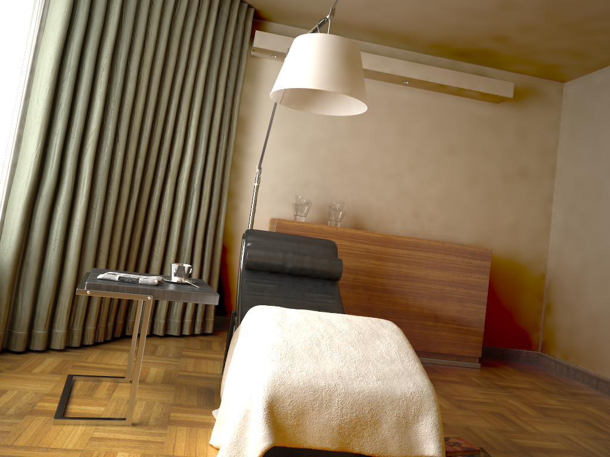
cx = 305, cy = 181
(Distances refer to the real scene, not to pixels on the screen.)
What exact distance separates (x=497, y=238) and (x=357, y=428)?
3280 mm

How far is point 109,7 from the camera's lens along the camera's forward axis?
3026mm

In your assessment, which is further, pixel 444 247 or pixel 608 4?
pixel 444 247

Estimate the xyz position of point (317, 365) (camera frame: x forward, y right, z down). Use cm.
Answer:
(172, 4, 60)

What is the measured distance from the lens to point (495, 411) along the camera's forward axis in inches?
113

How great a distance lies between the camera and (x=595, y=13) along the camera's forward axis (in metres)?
3.39

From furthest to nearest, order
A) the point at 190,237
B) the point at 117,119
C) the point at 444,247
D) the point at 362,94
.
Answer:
the point at 444,247, the point at 190,237, the point at 117,119, the point at 362,94

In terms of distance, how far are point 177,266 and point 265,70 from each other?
2304 mm

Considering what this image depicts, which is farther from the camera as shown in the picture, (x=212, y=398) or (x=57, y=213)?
(x=57, y=213)

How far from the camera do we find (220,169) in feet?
12.5

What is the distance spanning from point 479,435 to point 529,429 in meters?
0.38

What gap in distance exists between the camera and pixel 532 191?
4.60 metres

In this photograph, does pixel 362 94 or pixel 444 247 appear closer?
pixel 362 94

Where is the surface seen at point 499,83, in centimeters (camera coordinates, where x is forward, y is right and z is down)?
(436, 161, -81)

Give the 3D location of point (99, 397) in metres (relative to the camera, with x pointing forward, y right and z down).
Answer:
(2.26, -0.88, 0.93)

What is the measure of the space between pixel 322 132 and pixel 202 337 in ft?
6.00

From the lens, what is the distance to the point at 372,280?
382cm

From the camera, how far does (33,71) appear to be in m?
2.78

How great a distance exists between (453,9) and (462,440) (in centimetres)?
271

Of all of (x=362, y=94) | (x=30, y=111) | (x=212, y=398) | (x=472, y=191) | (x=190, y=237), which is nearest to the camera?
(x=362, y=94)

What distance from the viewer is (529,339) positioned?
4.49m

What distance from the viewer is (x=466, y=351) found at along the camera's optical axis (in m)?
3.92

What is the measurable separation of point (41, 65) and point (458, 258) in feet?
10.00
